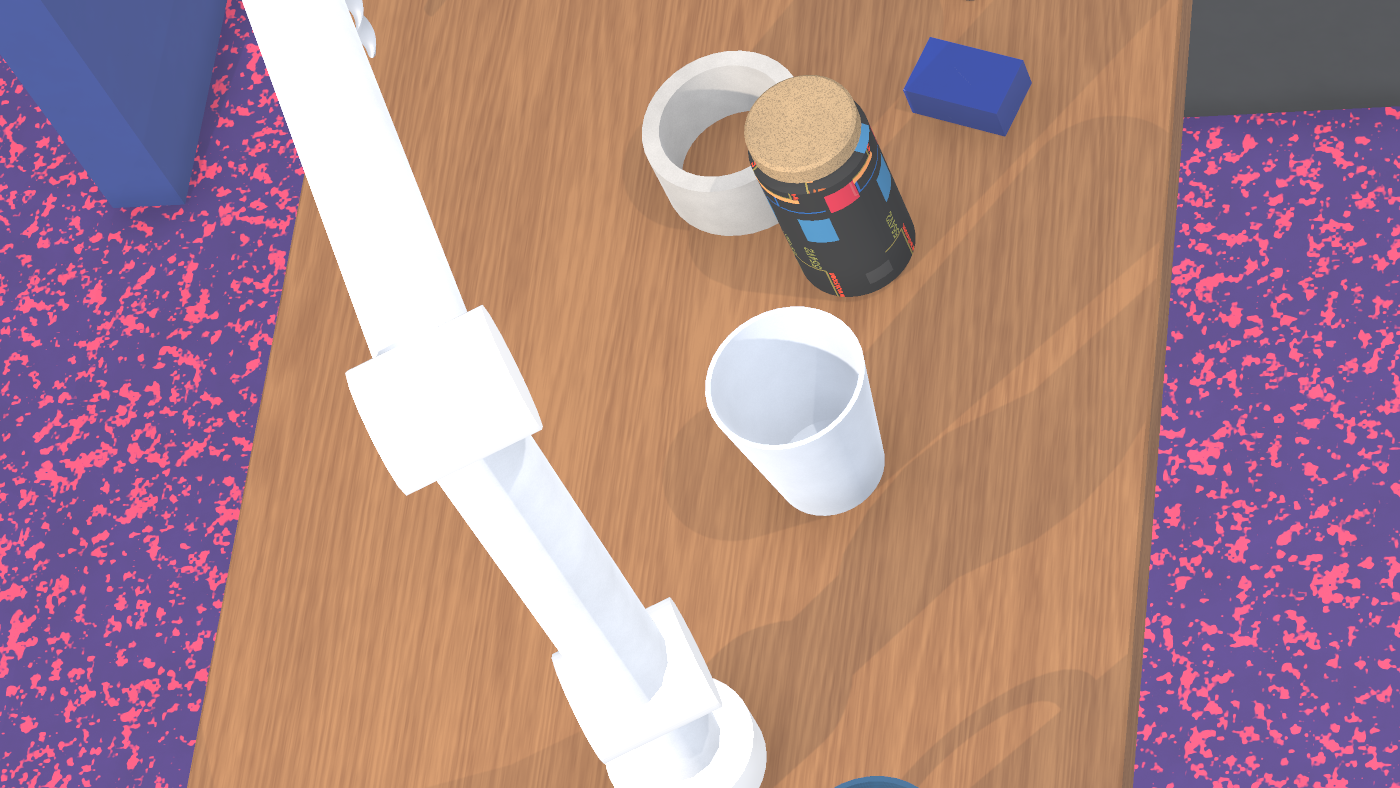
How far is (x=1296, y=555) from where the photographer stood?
3.265m

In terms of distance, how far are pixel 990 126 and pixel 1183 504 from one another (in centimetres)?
92.9

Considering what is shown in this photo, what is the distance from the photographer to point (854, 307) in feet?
7.924

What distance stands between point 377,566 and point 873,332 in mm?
311

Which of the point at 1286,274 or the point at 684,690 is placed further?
the point at 1286,274

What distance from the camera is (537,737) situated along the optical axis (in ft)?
7.654

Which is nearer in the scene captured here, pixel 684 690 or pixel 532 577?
pixel 532 577

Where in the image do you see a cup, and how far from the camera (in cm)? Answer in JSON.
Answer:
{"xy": [796, 400], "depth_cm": 236.2}

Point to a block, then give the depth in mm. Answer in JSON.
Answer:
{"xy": [967, 86], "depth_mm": 2439}

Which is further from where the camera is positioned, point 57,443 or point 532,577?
point 57,443

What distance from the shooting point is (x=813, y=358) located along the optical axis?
2.335 m

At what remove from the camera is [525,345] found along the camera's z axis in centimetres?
246.5

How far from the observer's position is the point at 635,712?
85.76 inches

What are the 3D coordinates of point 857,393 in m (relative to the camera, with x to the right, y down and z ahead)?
(0.084, 0.000, 2.267)

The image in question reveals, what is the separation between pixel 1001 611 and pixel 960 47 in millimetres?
356

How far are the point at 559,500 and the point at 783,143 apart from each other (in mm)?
382

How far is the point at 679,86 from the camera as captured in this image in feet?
8.091

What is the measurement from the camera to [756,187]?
242.5cm

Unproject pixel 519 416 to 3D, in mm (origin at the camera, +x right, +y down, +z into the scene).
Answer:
(-80, 10, 1896)
